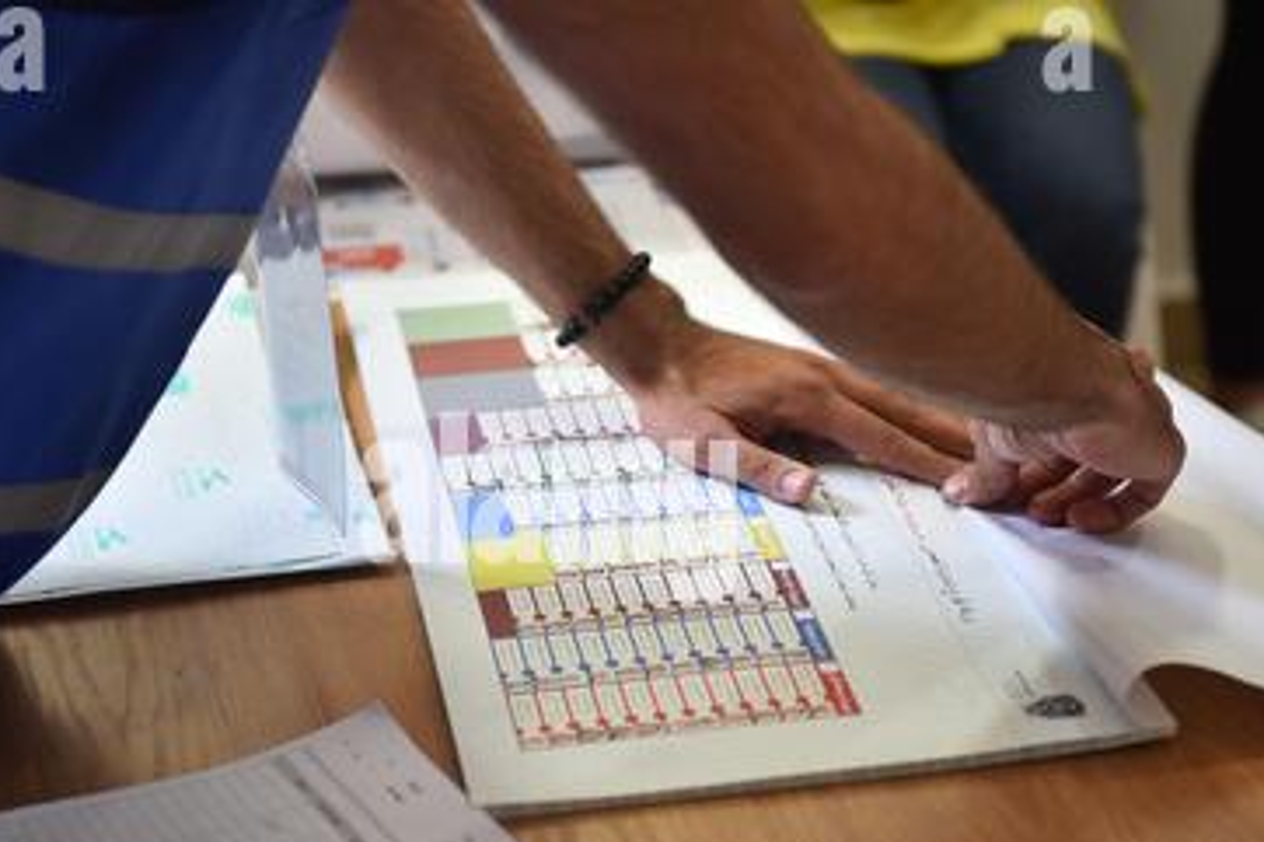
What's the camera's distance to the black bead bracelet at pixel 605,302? It's 1.30 metres away.
